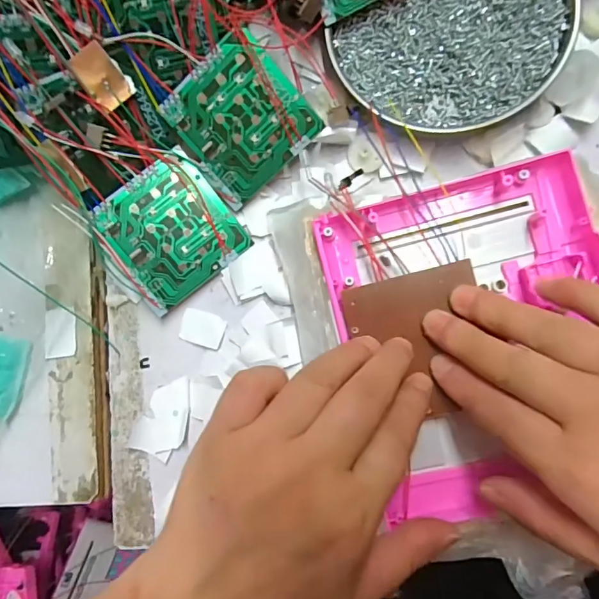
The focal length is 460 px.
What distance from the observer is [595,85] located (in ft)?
0.854

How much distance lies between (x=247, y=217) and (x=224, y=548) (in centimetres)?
18.7

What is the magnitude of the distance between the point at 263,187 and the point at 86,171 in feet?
0.341

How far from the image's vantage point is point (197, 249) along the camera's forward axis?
11.09 inches

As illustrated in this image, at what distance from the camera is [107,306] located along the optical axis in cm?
29.7

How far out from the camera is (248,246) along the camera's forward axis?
28.6cm

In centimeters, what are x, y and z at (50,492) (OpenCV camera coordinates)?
(-15.0, 11.6, 27.7)

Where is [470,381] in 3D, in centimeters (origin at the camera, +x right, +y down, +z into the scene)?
(7.7, 3.7, 20.9)

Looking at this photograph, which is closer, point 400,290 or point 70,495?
point 400,290

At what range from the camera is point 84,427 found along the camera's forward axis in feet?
0.913

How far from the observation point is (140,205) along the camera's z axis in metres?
0.273

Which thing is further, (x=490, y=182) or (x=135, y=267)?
(x=135, y=267)

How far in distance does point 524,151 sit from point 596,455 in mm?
184

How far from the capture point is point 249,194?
282mm

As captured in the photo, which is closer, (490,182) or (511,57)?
(490,182)

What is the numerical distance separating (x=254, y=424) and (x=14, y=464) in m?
0.194

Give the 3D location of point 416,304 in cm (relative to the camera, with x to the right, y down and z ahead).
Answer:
(6.0, 0.3, 23.7)

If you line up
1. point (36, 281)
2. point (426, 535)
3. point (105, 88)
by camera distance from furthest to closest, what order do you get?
point (36, 281)
point (105, 88)
point (426, 535)

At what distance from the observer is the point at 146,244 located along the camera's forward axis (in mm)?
276

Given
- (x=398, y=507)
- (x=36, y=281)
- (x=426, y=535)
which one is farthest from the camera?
(x=36, y=281)

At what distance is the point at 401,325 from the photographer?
23.7 cm

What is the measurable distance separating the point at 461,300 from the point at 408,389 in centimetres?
5.1
